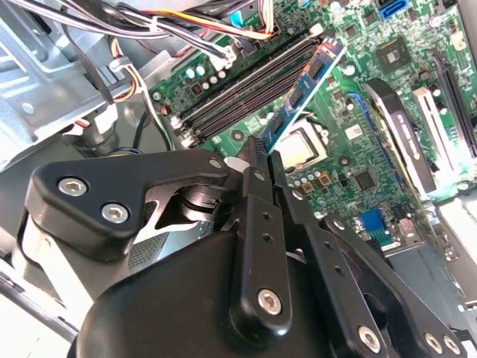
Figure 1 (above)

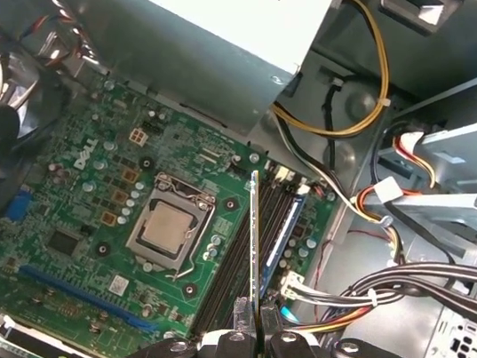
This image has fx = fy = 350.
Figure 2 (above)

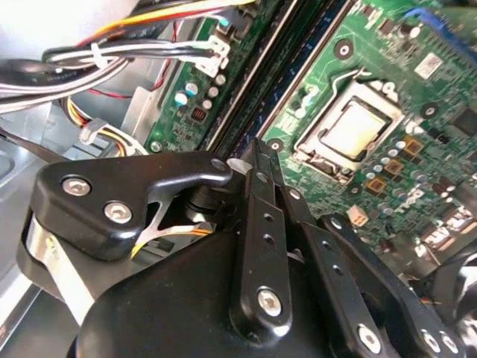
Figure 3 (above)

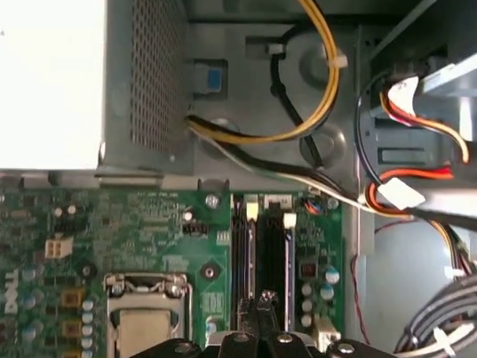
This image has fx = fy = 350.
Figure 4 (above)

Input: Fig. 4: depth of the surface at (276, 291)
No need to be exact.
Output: 0.20 m.
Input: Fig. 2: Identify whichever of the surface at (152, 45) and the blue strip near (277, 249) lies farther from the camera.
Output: The blue strip near (277, 249).
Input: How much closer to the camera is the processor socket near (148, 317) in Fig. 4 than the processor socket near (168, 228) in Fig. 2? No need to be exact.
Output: 0.07 m.
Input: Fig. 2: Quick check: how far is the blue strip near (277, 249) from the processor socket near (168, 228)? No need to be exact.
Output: 0.09 m.
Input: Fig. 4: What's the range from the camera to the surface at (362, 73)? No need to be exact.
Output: 0.22 m.
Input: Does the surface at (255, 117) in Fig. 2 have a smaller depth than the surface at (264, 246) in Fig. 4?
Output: No.
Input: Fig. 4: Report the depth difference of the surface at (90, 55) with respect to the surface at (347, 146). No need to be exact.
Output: -0.15 m.
